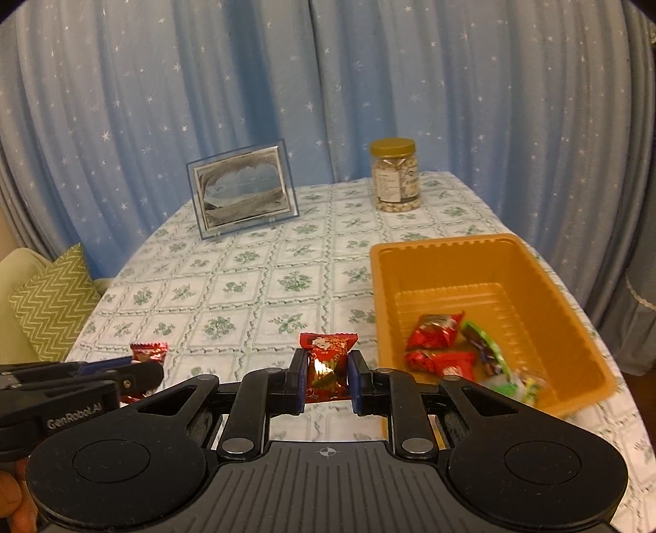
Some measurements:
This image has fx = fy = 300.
- Depth estimate for the point at (183, 230), please.
A. 22 centimetres
B. 39 centimetres
C. 70 centimetres
- C.
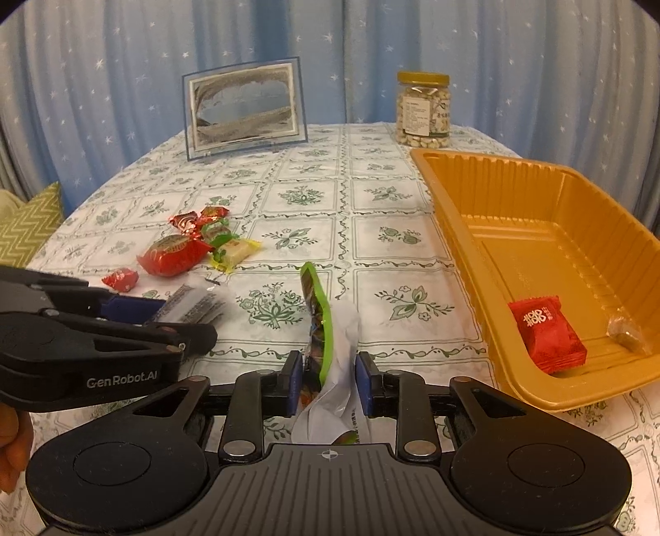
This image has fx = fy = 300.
- Depth estimate for the point at (510, 140), please.
A. 35 centimetres
B. 73 centimetres
- B.
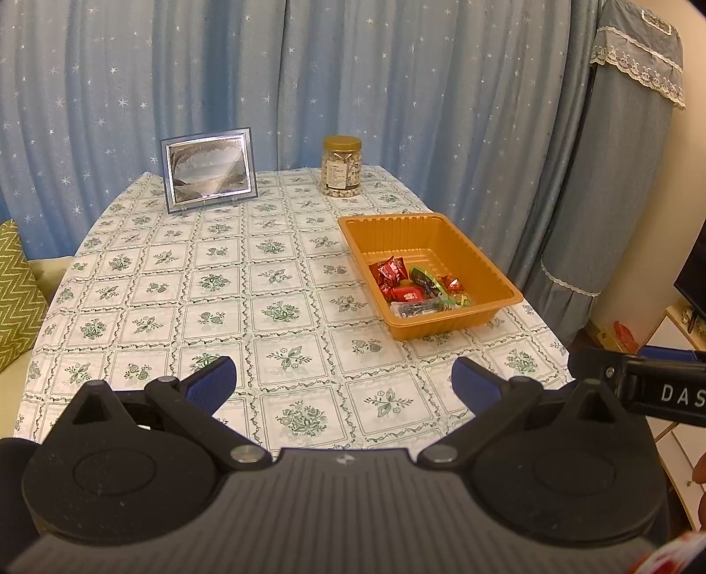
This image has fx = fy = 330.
- Depth estimate for the point at (479, 443), please.
A. 4 centimetres
B. 3 centimetres
C. 6 centimetres
- C.
